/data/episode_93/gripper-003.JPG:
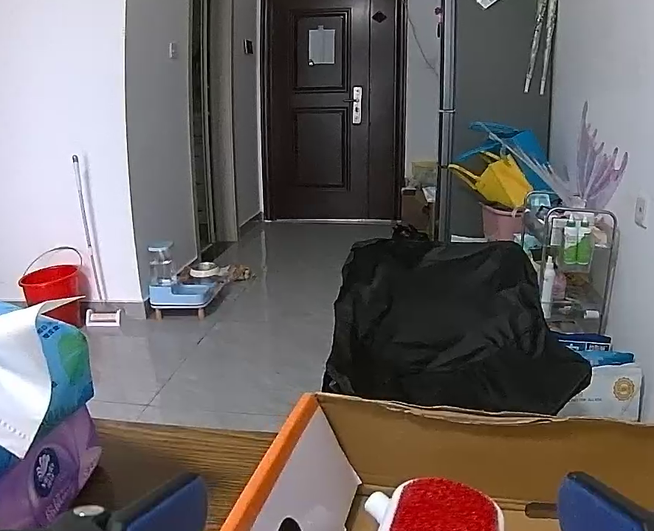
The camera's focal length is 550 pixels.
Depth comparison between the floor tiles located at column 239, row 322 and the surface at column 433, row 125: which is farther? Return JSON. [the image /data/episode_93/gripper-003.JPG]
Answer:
{"value": "surface at column 433, row 125"}
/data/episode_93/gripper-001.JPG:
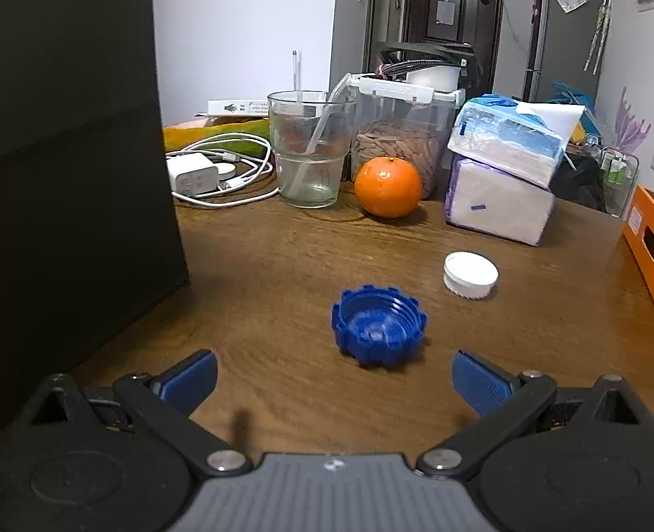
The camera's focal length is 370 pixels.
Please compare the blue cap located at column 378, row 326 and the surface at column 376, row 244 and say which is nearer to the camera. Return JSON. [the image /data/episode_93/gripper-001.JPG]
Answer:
{"value": "blue cap located at column 378, row 326"}
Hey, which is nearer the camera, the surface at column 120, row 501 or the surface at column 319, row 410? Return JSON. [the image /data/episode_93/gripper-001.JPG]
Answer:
{"value": "surface at column 120, row 501"}
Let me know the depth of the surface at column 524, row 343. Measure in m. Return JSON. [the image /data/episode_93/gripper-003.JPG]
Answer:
{"value_m": 1.3}
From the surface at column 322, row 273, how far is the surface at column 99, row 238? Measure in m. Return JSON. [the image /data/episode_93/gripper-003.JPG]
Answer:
{"value_m": 1.3}
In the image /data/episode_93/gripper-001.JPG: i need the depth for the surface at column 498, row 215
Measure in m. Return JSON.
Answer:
{"value_m": 0.3}
